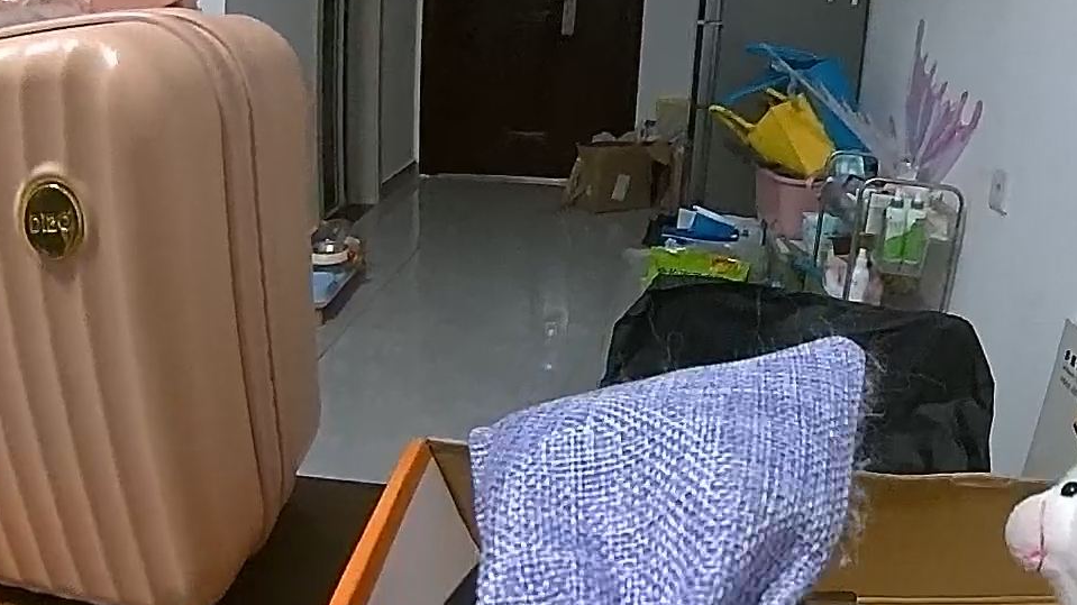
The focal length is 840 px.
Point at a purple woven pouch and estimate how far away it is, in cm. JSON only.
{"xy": [654, 525], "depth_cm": 12.9}
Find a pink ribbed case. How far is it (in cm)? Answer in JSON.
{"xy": [92, 423], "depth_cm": 25.3}
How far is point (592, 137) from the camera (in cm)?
453.7
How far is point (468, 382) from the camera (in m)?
2.329
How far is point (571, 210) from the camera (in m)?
4.044
